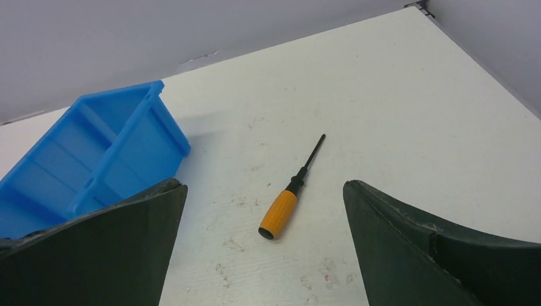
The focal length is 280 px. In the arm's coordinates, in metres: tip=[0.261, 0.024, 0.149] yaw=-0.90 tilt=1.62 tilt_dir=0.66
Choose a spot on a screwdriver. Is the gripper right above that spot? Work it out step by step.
Screwdriver: at (281, 210)
Spot straight below the gripper: (312, 279)
Gap right in the picture ≈ -0.023 m
Gap up in the picture ≈ 0.067 m
Picture right, in the arm's axes = (cos(yaw), sin(yaw)) = (cos(-0.90), sin(-0.90)) = (0.622, -0.783)
Picture up, in the arm's axes = (-sin(yaw), cos(yaw)) = (0.783, 0.622)
Move = gap right × picture right + gap up × picture up = -0.023 × (0.622, -0.783) + 0.067 × (0.783, 0.622) = (0.038, 0.060) m
Goal = tip + move = (0.261, 0.024) + (0.038, 0.060) = (0.299, 0.084) m
Distance to move = √(0.038² + 0.060²) = 0.071 m
Lined up (within 0.02 m)? 0.071 ≥ 0.02, so no
